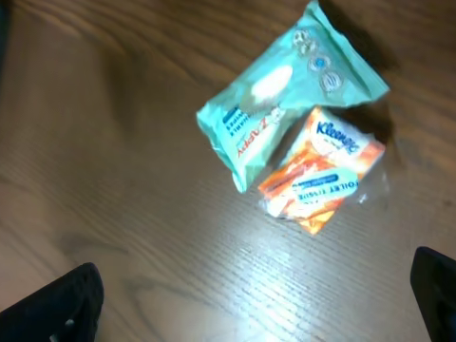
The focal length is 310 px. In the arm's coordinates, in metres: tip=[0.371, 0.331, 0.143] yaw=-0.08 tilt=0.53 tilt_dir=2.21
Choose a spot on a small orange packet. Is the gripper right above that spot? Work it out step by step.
Small orange packet: pixel (335, 153)
Going straight down, the gripper lands at: (311, 216)
Offset right in the image ≈ 0.016 m
Offset up in the image ≈ 0.041 m
Image right, in the arm's axes = (cos(yaw), sin(yaw)) = (cos(-0.08), sin(-0.08)) = (0.997, -0.080)
Image up, in the arm's axes = (-sin(yaw), cos(yaw)) = (0.080, 0.997)
Move = offset right × image right + offset up × image up = 0.016 × (0.997, -0.080) + 0.041 × (0.080, 0.997) = (0.019, 0.040) m
New position = tip + move = (0.371, 0.331) + (0.019, 0.040) = (0.390, 0.371) m
Distance to move = √(0.019² + 0.040²) = 0.044 m
Lined up (within 0.02 m)? 0.044 ≥ 0.02, so no
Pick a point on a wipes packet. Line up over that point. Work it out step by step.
Wipes packet: pixel (310, 72)
Going straight down, the gripper lands at: (311, 216)
Offset right in the image ≈ 0.001 m
Offset up in the image ≈ 0.089 m
Image right, in the arm's axes = (cos(yaw), sin(yaw)) = (cos(-0.08), sin(-0.08)) = (0.997, -0.080)
Image up, in the arm's axes = (-sin(yaw), cos(yaw)) = (0.080, 0.997)
Move = offset right × image right + offset up × image up = 0.001 × (0.997, -0.080) + 0.089 × (0.080, 0.997) = (0.008, 0.089) m
New position = tip + move = (0.371, 0.331) + (0.008, 0.089) = (0.379, 0.420) m
Distance to move = √(0.008² + 0.089²) = 0.089 m
Lined up already (within 0.02 m)? 0.089 ≥ 0.02, so no
